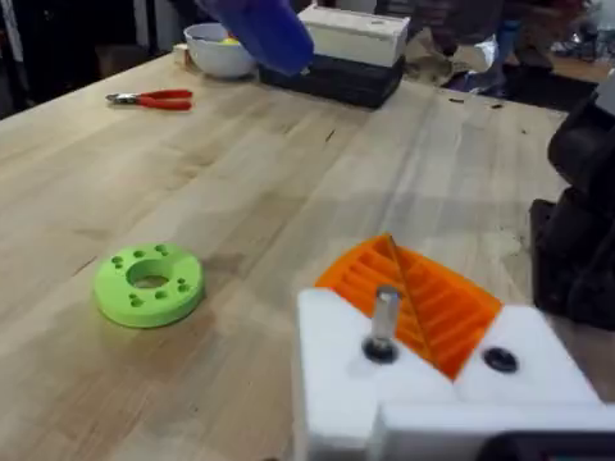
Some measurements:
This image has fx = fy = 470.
Question: If I'm looking through this camera, how far away is the spot at pixel 108,410?
A: 891 mm
B: 515 mm
C: 1540 mm
D: 298 mm
Answer: D

Question: Is the spot at pixel 108,60 nearer than 1000 mm to the camera or not?
A: No
B: Yes
Answer: A

Question: What's the distance from my viewpoint to the spot at pixel 408,195?
A: 1195 mm
B: 578 mm
Answer: B

Question: distance camera the spot at pixel 18,63
A: 1415 mm
B: 813 mm
C: 2461 mm
D: 468 mm
Answer: C

Question: Give me the direct distance from the spot at pixel 100,415 to the spot at pixel 408,195.
A: 115 mm
B: 218 mm
C: 60 mm
D: 416 mm
Answer: D

Question: I'd like the distance from the camera to the spot at pixel 13,236.
A: 430 mm
B: 618 mm
Answer: A

Question: How far does the camera sit from the spot at pixel 437,243?
A: 500 mm
B: 867 mm
C: 288 mm
D: 1504 mm
Answer: A

Question: Distance of the spot at pixel 100,415 from the lens?
A: 858 mm
B: 172 mm
C: 294 mm
D: 502 mm
Answer: C

